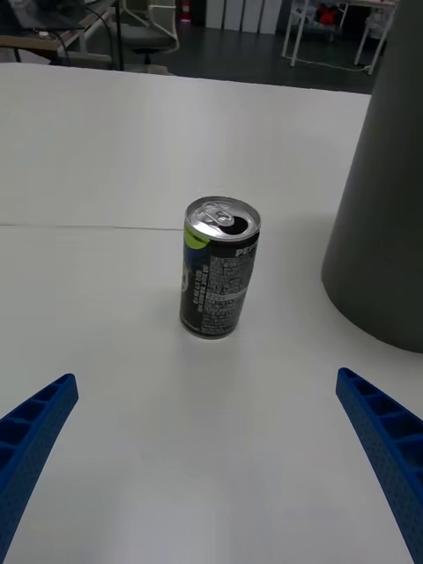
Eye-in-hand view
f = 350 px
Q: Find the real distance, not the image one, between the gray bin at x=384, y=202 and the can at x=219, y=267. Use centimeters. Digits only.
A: 12.9
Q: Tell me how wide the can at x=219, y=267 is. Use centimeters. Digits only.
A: 5.0
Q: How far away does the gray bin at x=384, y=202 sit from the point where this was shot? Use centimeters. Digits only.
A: 24.7
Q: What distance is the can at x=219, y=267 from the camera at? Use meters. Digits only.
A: 0.233
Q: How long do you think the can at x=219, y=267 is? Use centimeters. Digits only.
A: 11.4
